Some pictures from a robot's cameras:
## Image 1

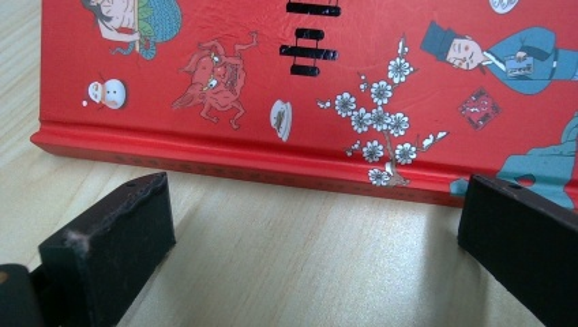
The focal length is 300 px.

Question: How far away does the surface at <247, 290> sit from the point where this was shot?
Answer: about 87 mm

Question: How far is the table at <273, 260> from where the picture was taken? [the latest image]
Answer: about 91 mm

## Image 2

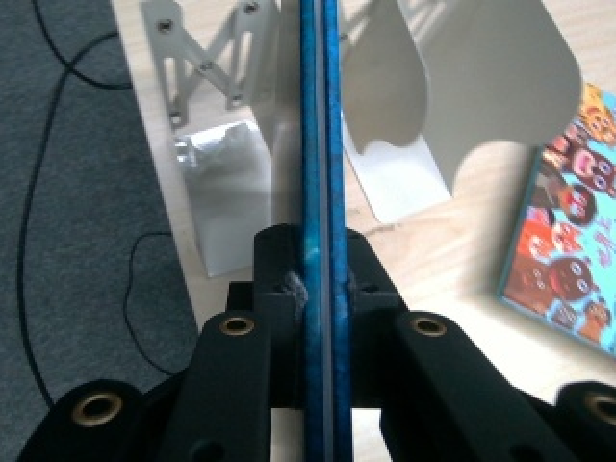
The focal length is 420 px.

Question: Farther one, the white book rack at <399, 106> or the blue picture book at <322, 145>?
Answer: the white book rack

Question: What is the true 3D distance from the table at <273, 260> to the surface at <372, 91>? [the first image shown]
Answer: about 59 mm

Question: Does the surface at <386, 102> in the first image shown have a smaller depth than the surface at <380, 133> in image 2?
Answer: yep

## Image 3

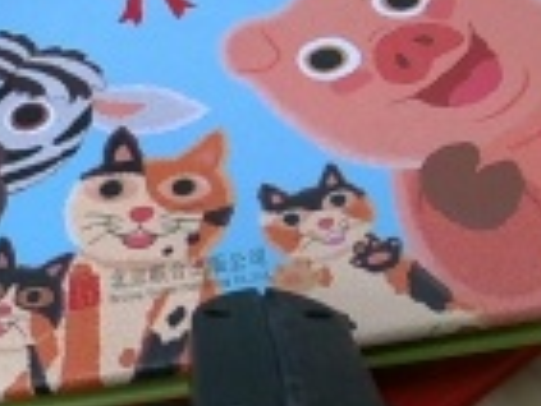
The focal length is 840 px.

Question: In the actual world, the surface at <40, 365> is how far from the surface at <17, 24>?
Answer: about 86 mm

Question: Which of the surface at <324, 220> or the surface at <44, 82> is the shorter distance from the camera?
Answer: the surface at <324, 220>

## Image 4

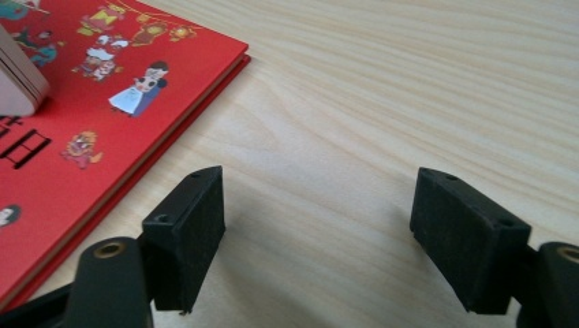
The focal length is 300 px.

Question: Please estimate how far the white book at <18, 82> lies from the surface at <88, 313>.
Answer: about 107 mm

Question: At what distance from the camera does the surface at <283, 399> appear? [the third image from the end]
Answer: about 78 mm

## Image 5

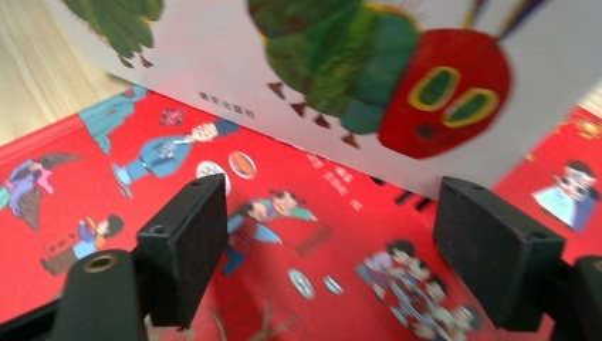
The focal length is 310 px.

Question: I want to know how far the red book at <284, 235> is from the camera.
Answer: about 101 mm

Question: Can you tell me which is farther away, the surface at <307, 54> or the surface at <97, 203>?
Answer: the surface at <97, 203>

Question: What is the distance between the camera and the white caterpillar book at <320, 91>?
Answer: about 94 mm

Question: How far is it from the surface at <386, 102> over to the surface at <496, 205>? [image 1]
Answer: about 39 mm

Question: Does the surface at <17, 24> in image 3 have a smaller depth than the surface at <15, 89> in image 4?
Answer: nope

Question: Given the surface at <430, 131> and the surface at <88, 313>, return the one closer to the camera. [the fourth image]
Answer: the surface at <88, 313>

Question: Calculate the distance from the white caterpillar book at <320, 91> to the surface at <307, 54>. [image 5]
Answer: about 12 mm

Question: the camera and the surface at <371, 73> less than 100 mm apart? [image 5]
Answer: yep

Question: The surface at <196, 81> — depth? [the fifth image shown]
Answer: about 116 mm

